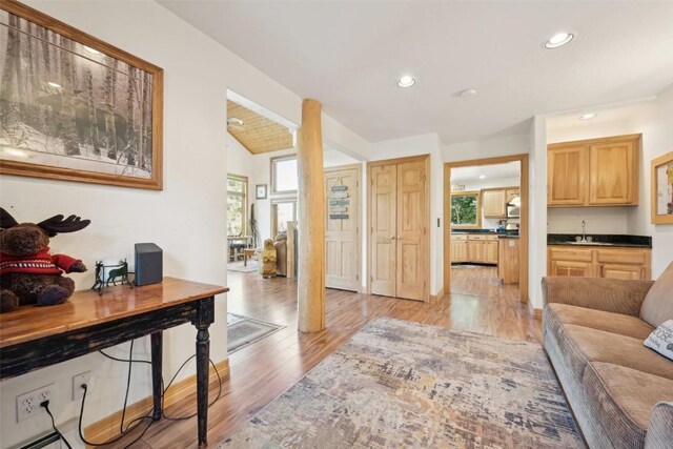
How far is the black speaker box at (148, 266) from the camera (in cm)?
140.0
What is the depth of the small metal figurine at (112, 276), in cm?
131.8
